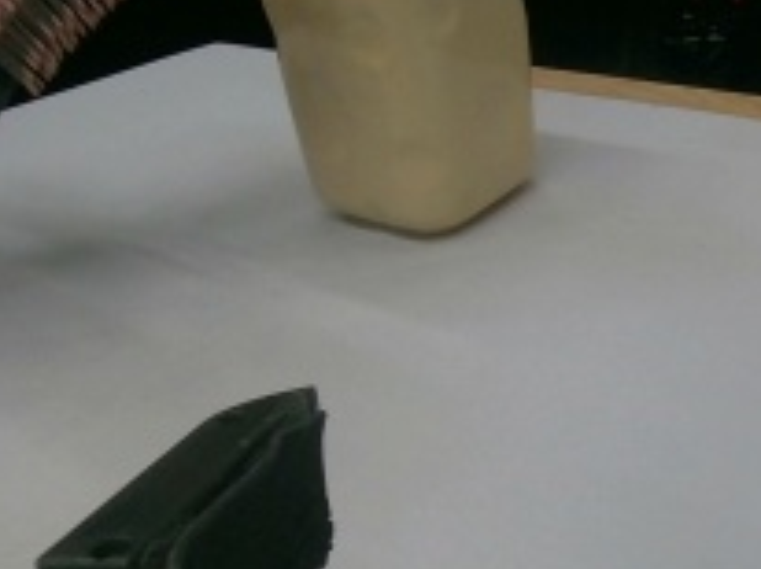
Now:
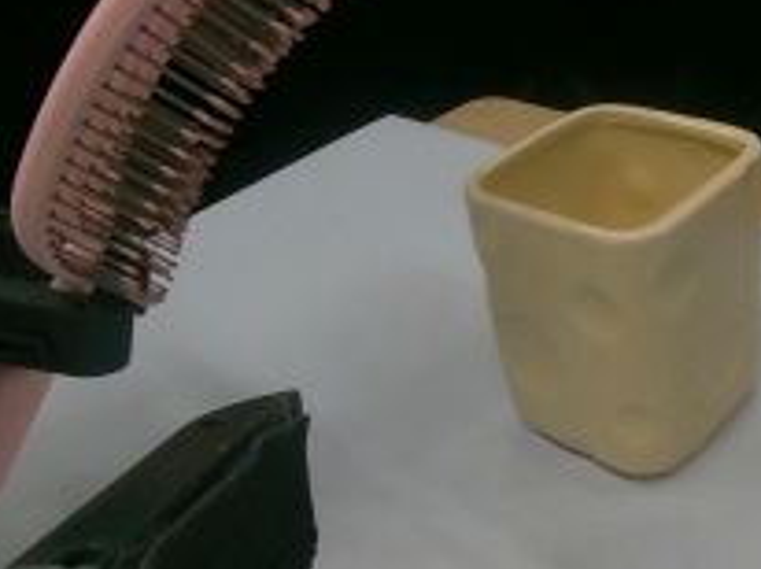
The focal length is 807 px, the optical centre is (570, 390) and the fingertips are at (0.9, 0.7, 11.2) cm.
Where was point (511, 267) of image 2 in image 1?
[297, 14]
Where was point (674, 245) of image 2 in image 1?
out of view
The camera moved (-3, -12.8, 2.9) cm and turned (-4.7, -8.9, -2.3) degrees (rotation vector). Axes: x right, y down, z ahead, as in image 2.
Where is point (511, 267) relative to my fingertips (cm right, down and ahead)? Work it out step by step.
In image 1: (297, 14)
Lens distortion: small
Without the rotation = (297, 14) rotated by (4.7, 8.9, 2.3) degrees = (439, -62)
Parallax in y = -62 - 267 = -329 px
Pixels from centre = -62 - 390 = -452 px
Depth = (focal length * move down - pixels from centre * move ahead) / parallax = (807 * (-12.8) - (-452) * 2.9) / (-329) = (-10329.6 - (-1310.8)) / (-329) = -9018.8 / (-329) = 27.4 cm
Right of the camera = (x - centre x) * depth / focal length = (511 - 570) * 27.4 / 807 = -2.0 cm
Down from the camera = (y - centre y) * depth / focal length = (267 - 390) * 27.4 / 807 = -4.2 cm
Offset = (right, down, depth) - fingertips = (-2.0, -4.2, 27.4) - (0.9, 0.7, 11.2) = (-2.9, -4.9, 16.2) cm
Between the fingers? no
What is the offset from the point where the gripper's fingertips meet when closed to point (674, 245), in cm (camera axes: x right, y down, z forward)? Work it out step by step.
In image 1: out of view, so can't triangulate
Estimated depth: about 24.1 cm
Right of the camera = (x - centre x) * depth / focal length = (674 - 570) * 24.1 / 807 = 3.1 cm
Down from the camera = (y - centre y) * depth / focal length = (245 - 390) * 24.1 / 807 = -4.3 cm
Offset = (right, down, depth) - fingertips = (3.1, -4.3, 24.1) - (0.9, 0.7, 11.2) = (2.2, -5.0, 12.9) cm
Between the fingers? no
